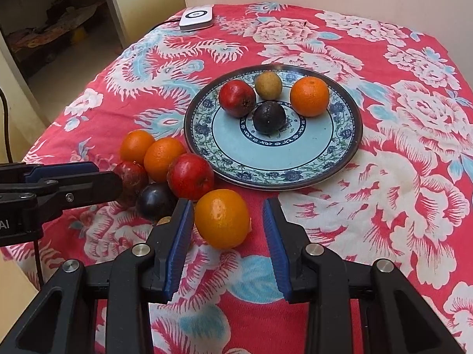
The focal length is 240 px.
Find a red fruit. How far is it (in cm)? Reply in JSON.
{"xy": [237, 97], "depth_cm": 19.5}
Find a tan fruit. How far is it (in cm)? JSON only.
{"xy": [268, 84], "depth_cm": 20.9}
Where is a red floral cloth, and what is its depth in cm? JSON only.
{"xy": [405, 193], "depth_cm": 14.1}
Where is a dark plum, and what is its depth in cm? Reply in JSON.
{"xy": [269, 117], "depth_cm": 18.4}
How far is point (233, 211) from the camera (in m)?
0.13
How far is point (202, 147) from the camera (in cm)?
18.6
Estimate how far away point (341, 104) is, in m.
0.20
